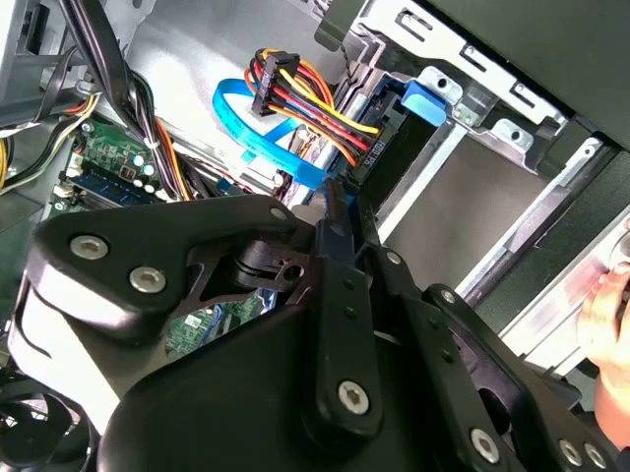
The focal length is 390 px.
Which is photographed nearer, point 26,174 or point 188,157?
point 188,157

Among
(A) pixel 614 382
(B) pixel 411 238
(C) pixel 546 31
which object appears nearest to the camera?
(C) pixel 546 31

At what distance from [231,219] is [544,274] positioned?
128mm

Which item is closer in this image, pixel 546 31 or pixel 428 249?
pixel 546 31

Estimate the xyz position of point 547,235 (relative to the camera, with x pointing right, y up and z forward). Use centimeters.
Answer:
(9.0, -0.1, 14.8)

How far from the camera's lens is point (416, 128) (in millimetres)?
153

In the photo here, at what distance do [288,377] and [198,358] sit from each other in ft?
0.06

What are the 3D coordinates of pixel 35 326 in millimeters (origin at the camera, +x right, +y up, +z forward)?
(-54, -18, 75)

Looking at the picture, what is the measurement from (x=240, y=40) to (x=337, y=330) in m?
0.26

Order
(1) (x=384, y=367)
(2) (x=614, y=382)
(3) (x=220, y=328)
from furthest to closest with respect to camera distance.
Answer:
(2) (x=614, y=382) > (3) (x=220, y=328) > (1) (x=384, y=367)

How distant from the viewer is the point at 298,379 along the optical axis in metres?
0.07

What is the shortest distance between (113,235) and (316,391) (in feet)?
0.16

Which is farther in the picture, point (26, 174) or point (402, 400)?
point (26, 174)

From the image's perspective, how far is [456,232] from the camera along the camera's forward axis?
0.23 meters

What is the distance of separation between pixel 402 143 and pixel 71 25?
0.15 metres

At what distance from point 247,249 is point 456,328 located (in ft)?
0.21

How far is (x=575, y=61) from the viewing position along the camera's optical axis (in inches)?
4.83

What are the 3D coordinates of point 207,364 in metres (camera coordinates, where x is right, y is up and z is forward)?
(-0.019, -0.024, 0.070)

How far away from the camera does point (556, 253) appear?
151mm

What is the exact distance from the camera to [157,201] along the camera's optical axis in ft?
0.97

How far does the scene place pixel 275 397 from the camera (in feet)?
0.23

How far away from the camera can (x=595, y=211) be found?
144 millimetres

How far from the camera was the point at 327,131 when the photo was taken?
149mm
